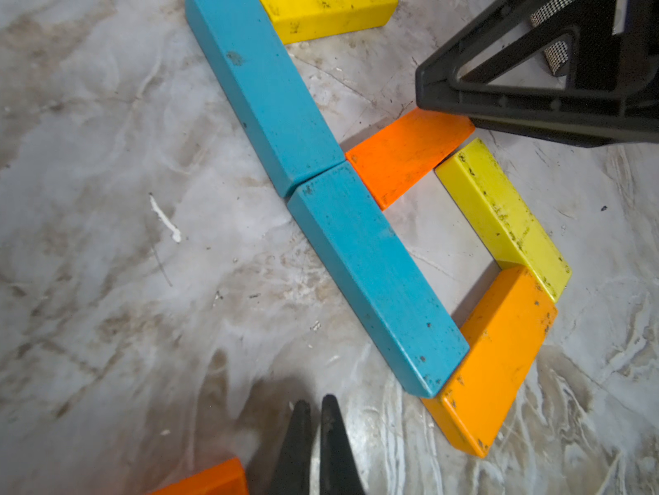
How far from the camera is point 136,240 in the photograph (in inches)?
3.45

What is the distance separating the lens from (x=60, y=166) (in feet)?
0.28

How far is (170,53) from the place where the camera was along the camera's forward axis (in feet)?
0.37

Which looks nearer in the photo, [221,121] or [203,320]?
[203,320]

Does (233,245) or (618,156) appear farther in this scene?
(618,156)

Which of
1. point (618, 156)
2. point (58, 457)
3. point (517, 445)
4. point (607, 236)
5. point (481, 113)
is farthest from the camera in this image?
point (618, 156)

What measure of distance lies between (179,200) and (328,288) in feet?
0.21

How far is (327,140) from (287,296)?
0.06m

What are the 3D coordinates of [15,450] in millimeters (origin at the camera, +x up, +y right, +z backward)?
(-48, -80, -62)

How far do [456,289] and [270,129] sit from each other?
0.11 metres

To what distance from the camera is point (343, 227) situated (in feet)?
0.35

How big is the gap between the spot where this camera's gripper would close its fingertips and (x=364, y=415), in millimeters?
25

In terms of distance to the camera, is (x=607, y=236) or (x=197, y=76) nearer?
(x=197, y=76)

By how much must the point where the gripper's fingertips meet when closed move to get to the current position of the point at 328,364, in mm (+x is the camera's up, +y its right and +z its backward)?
(12, 8, -11)

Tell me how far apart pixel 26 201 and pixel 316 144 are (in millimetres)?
97

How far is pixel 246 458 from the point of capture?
0.08 metres

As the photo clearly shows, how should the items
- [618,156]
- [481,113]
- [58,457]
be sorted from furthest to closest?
[618,156], [481,113], [58,457]

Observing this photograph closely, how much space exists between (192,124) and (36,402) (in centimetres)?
9.7

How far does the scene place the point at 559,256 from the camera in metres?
0.16

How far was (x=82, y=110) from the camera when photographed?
9.1 centimetres

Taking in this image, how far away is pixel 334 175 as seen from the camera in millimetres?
112

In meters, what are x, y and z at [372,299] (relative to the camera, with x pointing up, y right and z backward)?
(-0.018, 0.016, -0.104)

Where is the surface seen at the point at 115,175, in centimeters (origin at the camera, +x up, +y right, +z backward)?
(2.3, -7.4, -9.0)

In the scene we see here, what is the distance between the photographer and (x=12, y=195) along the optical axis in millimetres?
76

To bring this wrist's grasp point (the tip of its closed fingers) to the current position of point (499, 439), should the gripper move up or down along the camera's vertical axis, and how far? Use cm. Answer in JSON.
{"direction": "down", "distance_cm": 2.7}

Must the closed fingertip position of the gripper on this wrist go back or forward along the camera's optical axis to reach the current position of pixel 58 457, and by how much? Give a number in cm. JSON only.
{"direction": "back", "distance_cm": 2.8}

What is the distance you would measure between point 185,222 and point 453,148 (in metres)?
0.13
